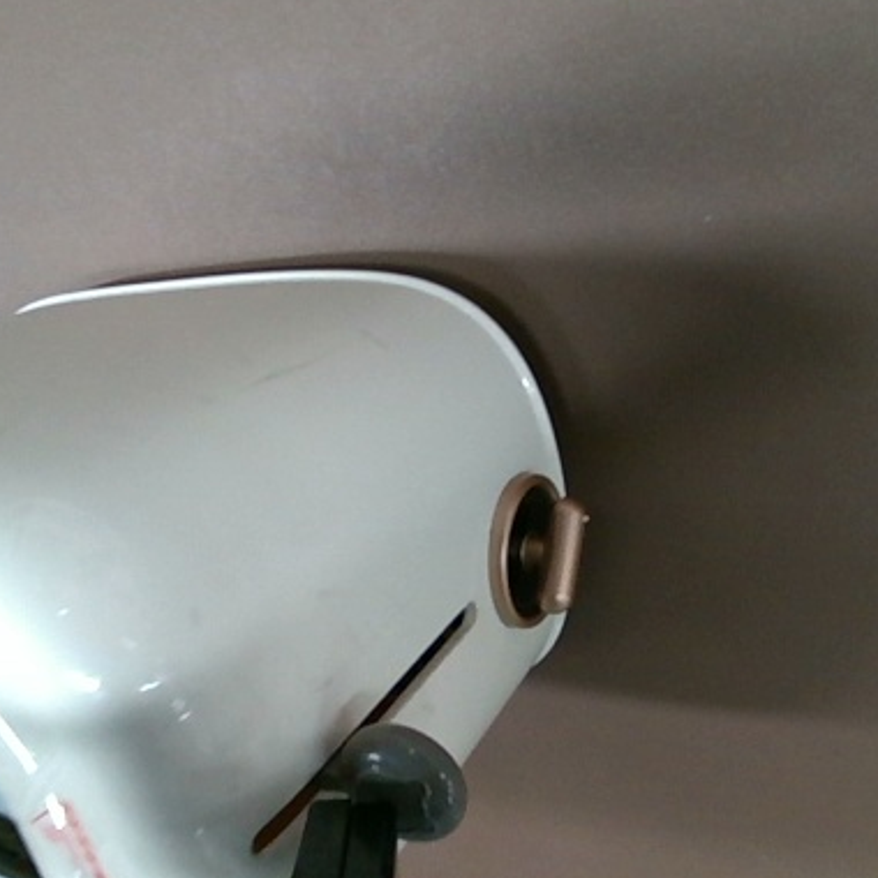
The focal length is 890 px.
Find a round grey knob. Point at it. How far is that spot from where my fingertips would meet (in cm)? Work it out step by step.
Where the fingertips would meet: pixel (360, 832), depth ≈ 15.5 cm
Round grey knob: pixel (393, 765), depth ≈ 15.3 cm
Ahead = object depth − fingertip depth = 15.3 − 15.5 = -0.2 cm
Right of the fingertips ≈ 0.6 cm
Down from the fingertips ≈ -1.2 cm
Total distance = √(ahead² + right² + down²) = √((-0.2)² + 0.6² + (-1.2)²) = 1.4 cm
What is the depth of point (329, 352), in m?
0.197
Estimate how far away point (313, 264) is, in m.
0.273
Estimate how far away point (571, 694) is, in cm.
30.2
